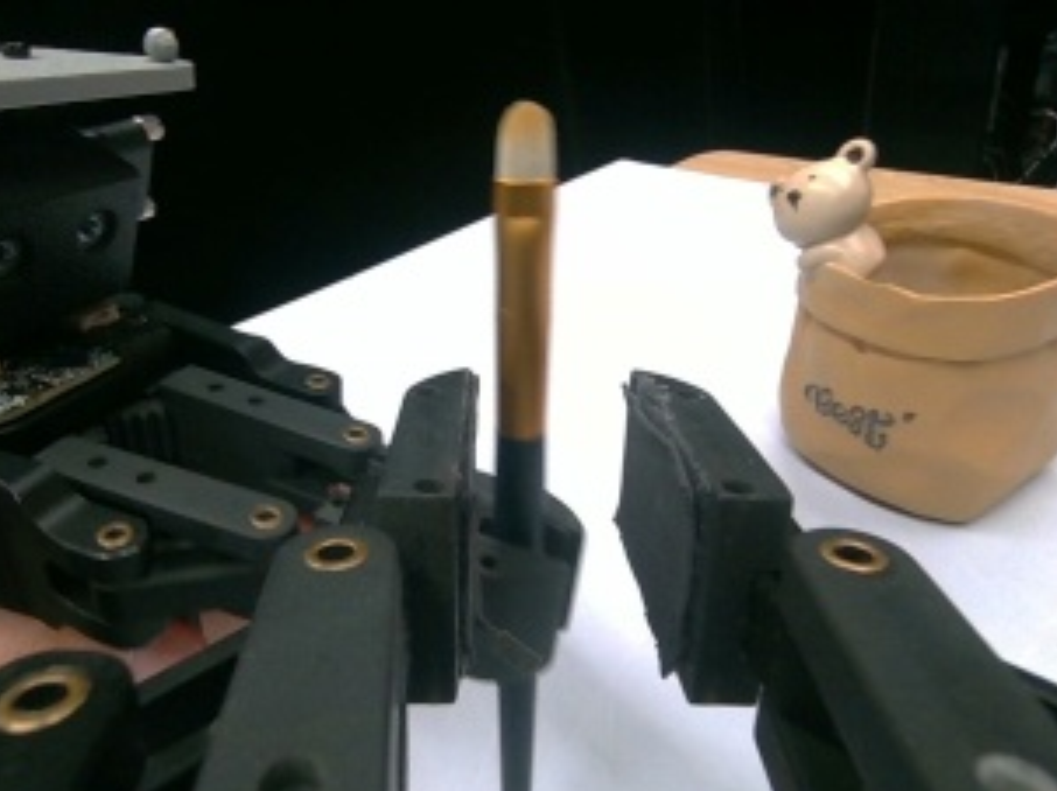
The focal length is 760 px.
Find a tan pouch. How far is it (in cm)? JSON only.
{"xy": [932, 351], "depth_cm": 20.2}
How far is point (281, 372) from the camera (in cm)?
16.4
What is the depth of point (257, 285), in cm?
103.5
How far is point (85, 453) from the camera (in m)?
0.130
